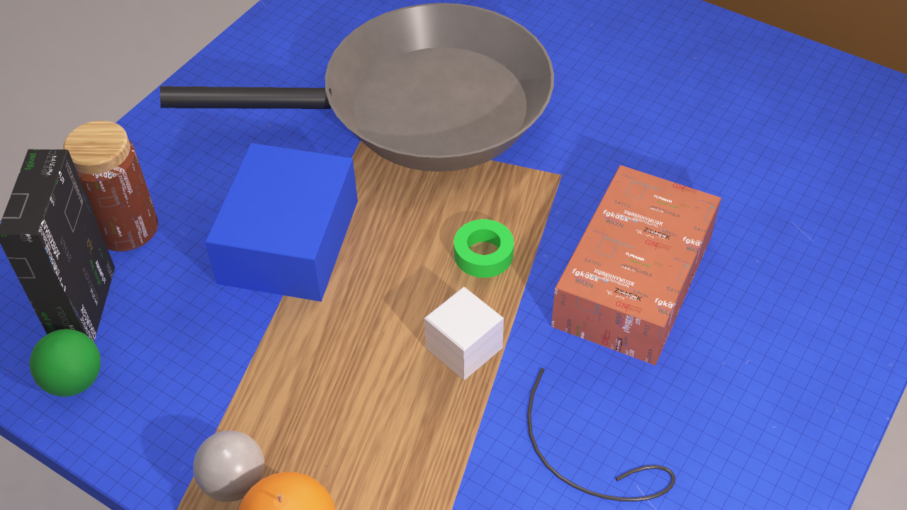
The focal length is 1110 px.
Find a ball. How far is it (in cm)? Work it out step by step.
Location: (65, 363)
Edge pixels: (30, 363), (100, 363)
Span in the image = 100 - 30 = 70 px
Actual span ~ 5.6 cm
Distance from the camera = focal length * actual span / span in the image = 1110 * 5.6 / 70 = 88.8 cm
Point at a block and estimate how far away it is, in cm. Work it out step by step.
Location: (463, 333)
Edge pixels: (440, 304), (487, 360)
Span in the image = sqrt((487 - 440)**2 + (360 - 304)**2) = 73 px
Actual span ~ 6.5 cm
Distance from the camera = focal length * actual span / span in the image = 1110 * 6.5 / 73 = 98.8 cm
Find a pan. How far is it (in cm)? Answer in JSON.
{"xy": [418, 86], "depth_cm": 121.6}
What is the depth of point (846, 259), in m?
1.06
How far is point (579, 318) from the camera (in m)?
0.99
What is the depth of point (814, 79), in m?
1.22
